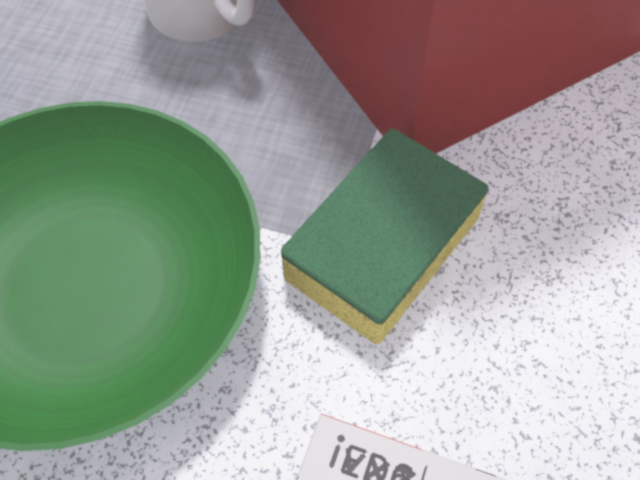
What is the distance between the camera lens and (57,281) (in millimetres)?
401

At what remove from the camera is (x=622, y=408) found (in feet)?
1.211

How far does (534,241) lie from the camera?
1.363 ft

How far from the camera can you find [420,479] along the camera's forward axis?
292 mm

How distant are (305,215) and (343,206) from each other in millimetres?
41

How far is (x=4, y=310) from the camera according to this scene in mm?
393

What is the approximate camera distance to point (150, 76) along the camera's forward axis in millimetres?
476

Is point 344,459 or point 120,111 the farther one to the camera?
point 120,111

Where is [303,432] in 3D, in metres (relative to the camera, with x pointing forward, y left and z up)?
(0.365, 0.008, -0.093)

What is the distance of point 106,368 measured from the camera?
377 millimetres

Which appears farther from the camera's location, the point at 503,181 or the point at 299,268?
the point at 503,181

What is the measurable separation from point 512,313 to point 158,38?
285mm

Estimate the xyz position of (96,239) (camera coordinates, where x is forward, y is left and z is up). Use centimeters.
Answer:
(41.4, 12.3, 0.0)

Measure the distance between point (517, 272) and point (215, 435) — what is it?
180 mm

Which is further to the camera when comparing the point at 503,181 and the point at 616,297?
the point at 503,181

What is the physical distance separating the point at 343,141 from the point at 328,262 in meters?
0.104

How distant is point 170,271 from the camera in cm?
40.4
